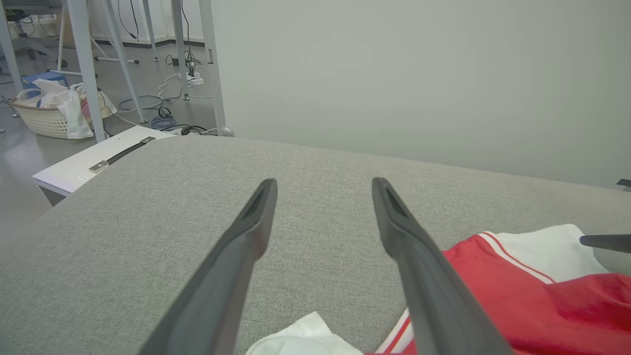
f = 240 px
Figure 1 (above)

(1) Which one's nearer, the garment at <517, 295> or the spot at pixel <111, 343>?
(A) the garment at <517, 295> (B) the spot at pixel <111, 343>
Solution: B
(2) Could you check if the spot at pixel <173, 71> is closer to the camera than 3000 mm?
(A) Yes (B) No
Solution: A
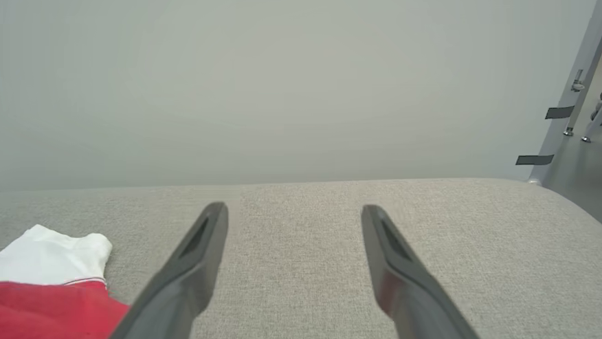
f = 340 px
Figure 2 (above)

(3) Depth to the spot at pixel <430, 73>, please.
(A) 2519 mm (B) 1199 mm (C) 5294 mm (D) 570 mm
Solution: D
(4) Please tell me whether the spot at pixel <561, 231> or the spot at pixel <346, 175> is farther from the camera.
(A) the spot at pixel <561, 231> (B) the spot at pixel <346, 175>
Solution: B
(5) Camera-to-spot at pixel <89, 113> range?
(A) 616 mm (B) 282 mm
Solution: A
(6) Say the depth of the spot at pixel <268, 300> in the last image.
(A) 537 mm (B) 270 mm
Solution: B
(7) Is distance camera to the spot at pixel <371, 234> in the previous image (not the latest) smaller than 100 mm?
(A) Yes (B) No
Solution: B
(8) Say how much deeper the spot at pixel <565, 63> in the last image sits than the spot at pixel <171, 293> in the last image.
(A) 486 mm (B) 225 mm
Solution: A
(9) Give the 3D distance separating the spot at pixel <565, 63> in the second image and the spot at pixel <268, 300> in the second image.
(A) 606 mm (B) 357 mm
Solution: A
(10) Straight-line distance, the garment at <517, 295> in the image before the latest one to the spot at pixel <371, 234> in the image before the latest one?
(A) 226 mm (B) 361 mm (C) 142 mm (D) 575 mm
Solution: C
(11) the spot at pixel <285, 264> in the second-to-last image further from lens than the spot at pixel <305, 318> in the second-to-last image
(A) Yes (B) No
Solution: A
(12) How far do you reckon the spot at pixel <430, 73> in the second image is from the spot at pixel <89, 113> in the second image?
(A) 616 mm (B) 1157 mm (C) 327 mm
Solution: A
